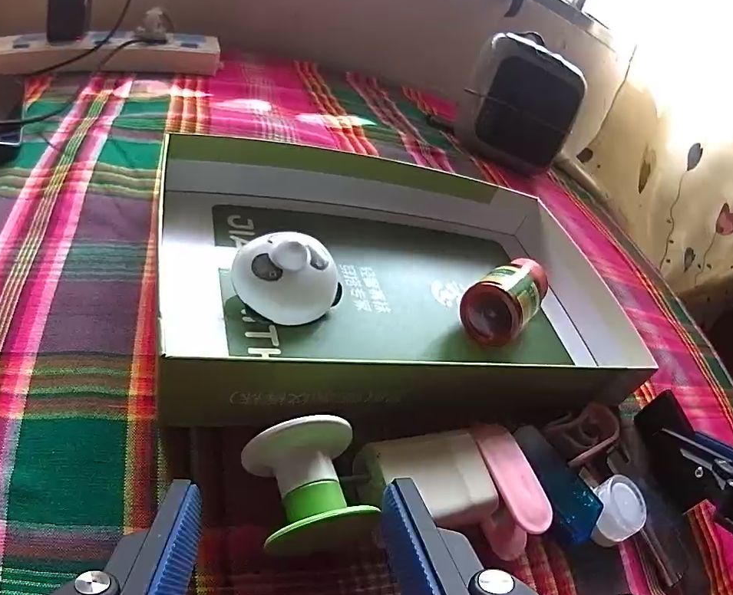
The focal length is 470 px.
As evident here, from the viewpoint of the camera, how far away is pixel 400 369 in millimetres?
146

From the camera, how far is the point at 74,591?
2.30 inches

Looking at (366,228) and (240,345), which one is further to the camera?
(366,228)

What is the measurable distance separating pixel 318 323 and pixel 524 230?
0.19m

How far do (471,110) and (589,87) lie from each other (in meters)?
0.33

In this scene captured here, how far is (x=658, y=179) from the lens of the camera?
0.57 metres

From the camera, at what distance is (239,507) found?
0.417 ft

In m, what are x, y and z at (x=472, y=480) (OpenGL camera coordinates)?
(0.036, -0.057, -0.141)

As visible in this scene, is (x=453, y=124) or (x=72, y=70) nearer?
(x=72, y=70)

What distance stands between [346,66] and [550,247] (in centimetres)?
39.7

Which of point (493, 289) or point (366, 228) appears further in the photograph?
point (366, 228)

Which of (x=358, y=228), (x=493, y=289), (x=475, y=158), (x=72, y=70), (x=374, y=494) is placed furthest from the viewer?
(x=475, y=158)

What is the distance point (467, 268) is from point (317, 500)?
18.6cm

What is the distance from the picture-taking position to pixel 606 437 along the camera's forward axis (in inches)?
7.65

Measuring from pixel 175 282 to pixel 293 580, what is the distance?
124 mm

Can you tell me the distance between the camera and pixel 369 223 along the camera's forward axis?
26.6 centimetres

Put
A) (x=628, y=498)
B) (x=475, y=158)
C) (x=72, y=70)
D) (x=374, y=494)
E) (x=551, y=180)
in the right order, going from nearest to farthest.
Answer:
(x=374, y=494) < (x=628, y=498) < (x=72, y=70) < (x=475, y=158) < (x=551, y=180)

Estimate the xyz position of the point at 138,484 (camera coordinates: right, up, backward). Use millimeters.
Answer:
(-66, -54, -119)

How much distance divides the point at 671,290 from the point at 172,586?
0.52 metres

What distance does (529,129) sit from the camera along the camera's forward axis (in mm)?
435

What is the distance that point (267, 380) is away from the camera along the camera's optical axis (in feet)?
0.43

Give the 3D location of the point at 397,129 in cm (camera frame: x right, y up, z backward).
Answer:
(3.3, 16.0, -42.9)

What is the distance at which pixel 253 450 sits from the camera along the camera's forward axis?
0.389 feet
